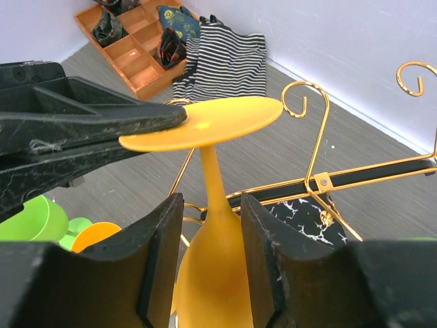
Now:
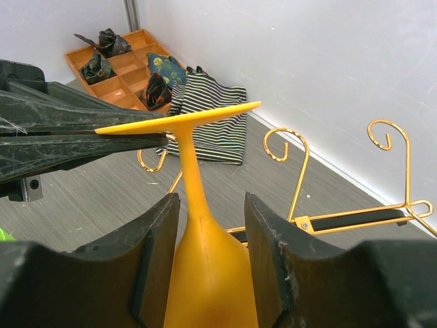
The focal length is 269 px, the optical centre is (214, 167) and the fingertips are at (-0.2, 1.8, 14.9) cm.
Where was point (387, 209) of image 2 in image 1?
[414, 160]
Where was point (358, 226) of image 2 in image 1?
[383, 179]
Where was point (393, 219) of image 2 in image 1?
[421, 170]
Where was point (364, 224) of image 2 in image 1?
[389, 176]
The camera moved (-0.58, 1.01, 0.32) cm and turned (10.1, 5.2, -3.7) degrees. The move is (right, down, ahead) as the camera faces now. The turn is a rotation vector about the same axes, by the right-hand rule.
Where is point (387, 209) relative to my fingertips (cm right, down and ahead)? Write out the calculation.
Same point in image 1: (414, 160)
Lens distortion: small
Corrected for the turn = (414, 160) rotated by (-10.1, -5.2, 3.7) degrees = (379, 218)
Shift in y = 218 - 209 = 9 px, too small to triangulate
Estimated depth: about 29.9 cm
Right of the camera: about 19.4 cm
Down from the camera: about 4.8 cm
From the fingertips = (right, down, depth) - fingertips = (19.4, 4.8, 29.9) - (-0.2, 1.8, 14.9) = (19.6, 3.0, 15.0) cm
Would the fingertips close on that exact spot? no
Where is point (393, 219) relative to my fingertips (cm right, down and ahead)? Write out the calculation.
Same point in image 1: (421, 170)
Lens distortion: small
Corrected for the turn = (421, 170) rotated by (-10.1, -5.2, 3.7) degrees = (386, 228)
Shift in y = 228 - 219 = 9 px, too small to triangulate
Estimated depth: about 29.3 cm
Right of the camera: about 19.7 cm
Down from the camera: about 5.8 cm
From the fingertips = (right, down, depth) - fingertips = (19.7, 5.8, 29.3) - (-0.2, 1.8, 14.9) = (19.9, 4.0, 14.4) cm
Would the fingertips close on that exact spot? no
